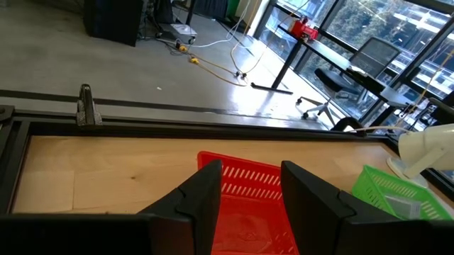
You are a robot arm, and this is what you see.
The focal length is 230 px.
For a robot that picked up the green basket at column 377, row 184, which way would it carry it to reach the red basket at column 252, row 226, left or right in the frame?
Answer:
left
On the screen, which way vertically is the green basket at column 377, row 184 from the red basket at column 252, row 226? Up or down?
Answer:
up
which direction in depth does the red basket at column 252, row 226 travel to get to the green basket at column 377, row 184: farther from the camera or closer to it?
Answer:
farther
